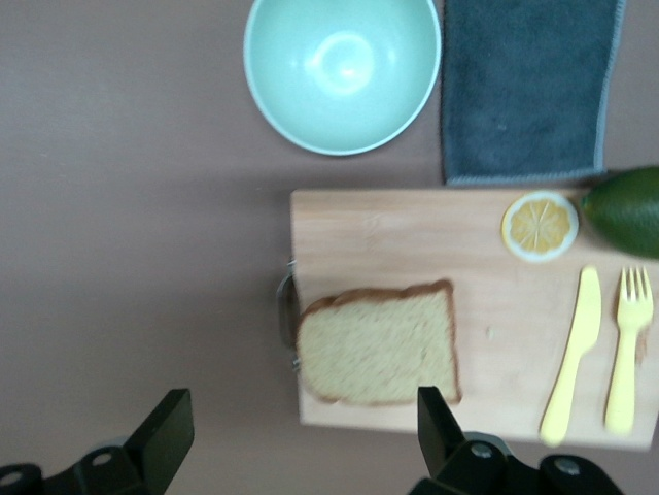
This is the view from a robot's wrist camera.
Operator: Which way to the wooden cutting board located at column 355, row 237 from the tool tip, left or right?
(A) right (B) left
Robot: A
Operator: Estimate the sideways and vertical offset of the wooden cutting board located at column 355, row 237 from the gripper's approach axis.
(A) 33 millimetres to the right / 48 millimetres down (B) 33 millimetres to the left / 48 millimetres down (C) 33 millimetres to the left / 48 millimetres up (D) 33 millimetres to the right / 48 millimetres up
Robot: D
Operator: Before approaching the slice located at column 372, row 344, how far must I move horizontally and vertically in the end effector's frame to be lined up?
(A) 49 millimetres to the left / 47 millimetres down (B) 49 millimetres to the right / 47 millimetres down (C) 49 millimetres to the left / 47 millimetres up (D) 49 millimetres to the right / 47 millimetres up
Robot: B
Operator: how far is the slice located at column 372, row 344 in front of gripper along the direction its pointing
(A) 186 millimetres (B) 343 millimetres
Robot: A
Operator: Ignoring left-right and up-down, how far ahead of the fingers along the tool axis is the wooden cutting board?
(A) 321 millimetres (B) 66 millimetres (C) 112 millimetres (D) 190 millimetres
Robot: D
